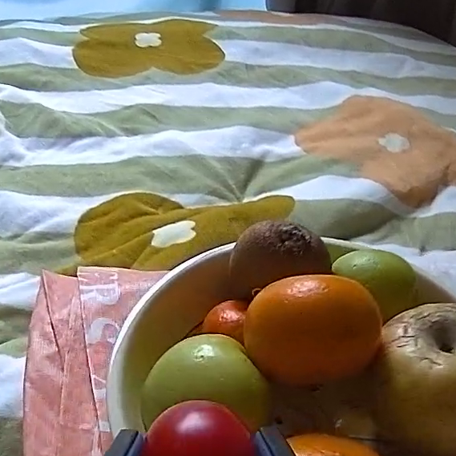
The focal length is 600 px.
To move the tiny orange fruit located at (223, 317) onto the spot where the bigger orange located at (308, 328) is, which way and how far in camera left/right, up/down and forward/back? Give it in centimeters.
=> 3.2 centimeters to the right, then 0.3 centimeters down, then 5.1 centimeters back
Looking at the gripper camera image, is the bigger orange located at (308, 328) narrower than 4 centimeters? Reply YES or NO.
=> NO
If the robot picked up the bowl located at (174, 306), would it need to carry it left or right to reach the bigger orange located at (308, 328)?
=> right
